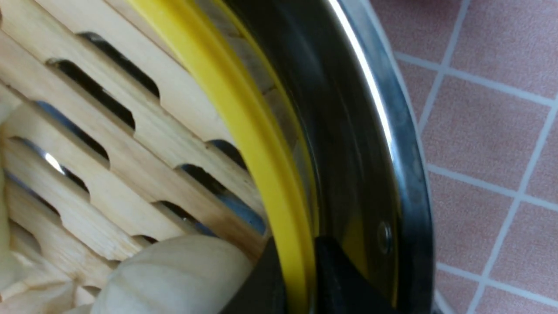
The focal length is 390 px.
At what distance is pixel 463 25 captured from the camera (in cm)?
15.7

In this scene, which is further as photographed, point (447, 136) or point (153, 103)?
point (447, 136)

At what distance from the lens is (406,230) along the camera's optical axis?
103 millimetres

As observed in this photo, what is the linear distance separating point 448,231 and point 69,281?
15.7cm

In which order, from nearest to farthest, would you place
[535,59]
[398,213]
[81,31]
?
[398,213] → [81,31] → [535,59]

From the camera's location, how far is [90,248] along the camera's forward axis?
153 mm

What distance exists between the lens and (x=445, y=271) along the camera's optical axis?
17.2 cm

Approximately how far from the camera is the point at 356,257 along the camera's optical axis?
0.405ft

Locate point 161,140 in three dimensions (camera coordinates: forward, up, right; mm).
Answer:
(134, 8, -43)

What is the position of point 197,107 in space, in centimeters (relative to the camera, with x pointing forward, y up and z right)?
(12.6, 1.8, -2.8)

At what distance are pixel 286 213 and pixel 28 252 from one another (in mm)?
129

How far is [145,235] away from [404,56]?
4.85 inches

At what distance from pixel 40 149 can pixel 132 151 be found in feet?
0.120

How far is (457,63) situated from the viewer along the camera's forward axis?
6.29 inches

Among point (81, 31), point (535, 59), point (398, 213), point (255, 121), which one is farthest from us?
point (535, 59)

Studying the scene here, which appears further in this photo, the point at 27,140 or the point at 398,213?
the point at 27,140

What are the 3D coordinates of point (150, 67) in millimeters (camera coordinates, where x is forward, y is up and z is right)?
(125, 31, -43)

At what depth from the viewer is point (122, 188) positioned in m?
0.142

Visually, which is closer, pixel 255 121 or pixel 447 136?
pixel 255 121

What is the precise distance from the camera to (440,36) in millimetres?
159

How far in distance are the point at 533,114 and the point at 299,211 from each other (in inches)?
4.89

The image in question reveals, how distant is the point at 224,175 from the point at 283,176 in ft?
0.176

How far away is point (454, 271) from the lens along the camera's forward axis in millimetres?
172
